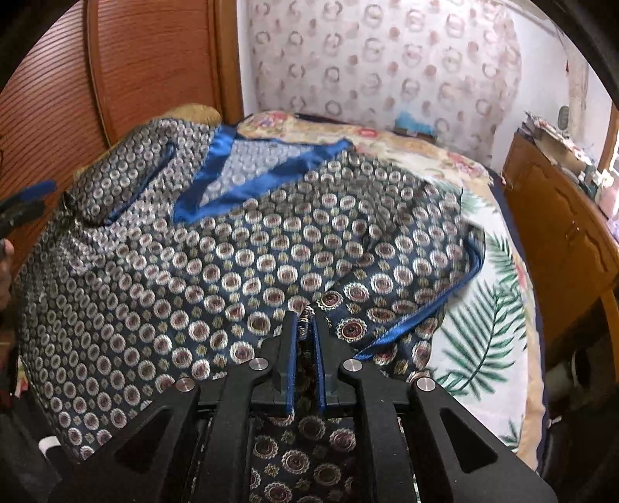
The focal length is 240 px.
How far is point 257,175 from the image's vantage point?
0.29 metres

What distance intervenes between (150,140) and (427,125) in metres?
1.93

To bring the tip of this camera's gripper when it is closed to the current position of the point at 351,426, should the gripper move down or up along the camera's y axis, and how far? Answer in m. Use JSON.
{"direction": "down", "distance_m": 0.062}

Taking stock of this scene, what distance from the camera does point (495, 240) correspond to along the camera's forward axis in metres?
0.21

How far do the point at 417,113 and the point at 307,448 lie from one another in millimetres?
2107

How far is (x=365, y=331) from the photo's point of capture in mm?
135

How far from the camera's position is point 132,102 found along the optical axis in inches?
25.00

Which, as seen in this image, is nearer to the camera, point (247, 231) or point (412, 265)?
point (412, 265)

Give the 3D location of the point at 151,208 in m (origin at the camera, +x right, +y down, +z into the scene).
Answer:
(-0.186, -0.059, 0.247)

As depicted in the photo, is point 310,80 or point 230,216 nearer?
point 230,216

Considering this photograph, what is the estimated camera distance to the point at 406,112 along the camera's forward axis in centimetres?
154.0

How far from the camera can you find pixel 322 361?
7.9 cm

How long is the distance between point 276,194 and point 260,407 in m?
0.23

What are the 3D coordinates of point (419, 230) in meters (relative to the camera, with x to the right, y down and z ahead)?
(0.103, -0.023, 0.191)

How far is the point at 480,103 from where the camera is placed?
3.842 ft

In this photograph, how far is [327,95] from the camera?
1695mm

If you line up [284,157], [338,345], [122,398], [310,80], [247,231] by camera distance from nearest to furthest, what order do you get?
[338,345]
[122,398]
[247,231]
[284,157]
[310,80]

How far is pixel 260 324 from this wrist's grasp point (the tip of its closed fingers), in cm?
4.1

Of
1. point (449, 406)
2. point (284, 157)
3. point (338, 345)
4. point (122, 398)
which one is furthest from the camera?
point (284, 157)

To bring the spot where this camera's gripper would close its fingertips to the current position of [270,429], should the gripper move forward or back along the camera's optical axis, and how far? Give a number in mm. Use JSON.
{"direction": "back", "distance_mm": 20}

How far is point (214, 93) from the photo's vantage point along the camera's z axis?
1.05 metres

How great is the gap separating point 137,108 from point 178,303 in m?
1.03

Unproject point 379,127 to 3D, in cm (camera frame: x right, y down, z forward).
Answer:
(65.2, -109.0, 173.2)

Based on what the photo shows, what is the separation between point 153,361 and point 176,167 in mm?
288

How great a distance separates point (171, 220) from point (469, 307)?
30.2cm

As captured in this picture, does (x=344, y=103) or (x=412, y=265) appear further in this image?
(x=344, y=103)

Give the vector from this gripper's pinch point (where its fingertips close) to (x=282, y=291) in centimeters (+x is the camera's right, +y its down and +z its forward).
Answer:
(-1.6, -1.1, 4.4)
